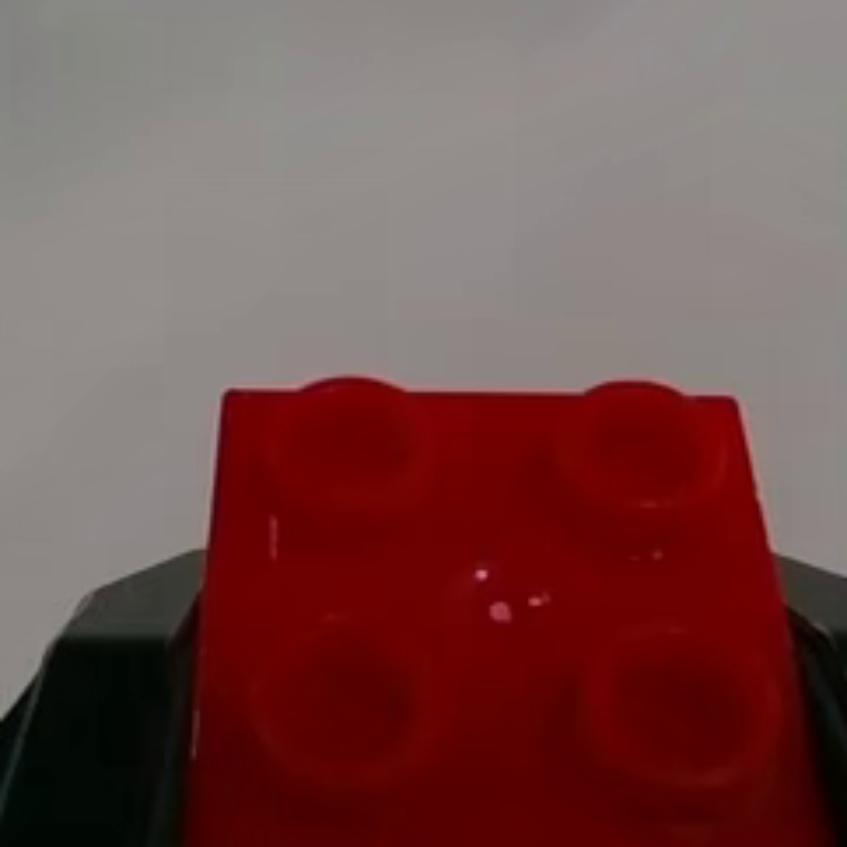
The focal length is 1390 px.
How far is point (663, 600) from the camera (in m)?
0.07
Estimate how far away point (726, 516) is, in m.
0.08
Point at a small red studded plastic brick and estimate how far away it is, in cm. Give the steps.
Position in the image: (481, 733)
Opposite edges: (194, 743), (803, 743)
Size in pixels = 803 - 194 = 609 px
Actual size: about 3.1 cm
Depth = focal length * actual size / size in pixels = 1390 * 3.1 / 609 = 7.1 cm
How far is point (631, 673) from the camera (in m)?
0.07
